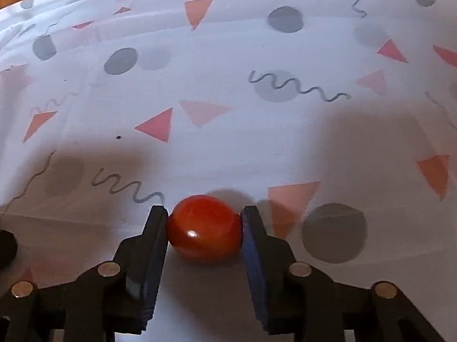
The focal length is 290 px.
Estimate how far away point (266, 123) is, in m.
0.17
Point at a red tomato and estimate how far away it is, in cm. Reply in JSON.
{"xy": [205, 228], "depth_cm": 10.8}
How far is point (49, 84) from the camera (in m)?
0.23
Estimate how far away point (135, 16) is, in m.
0.24
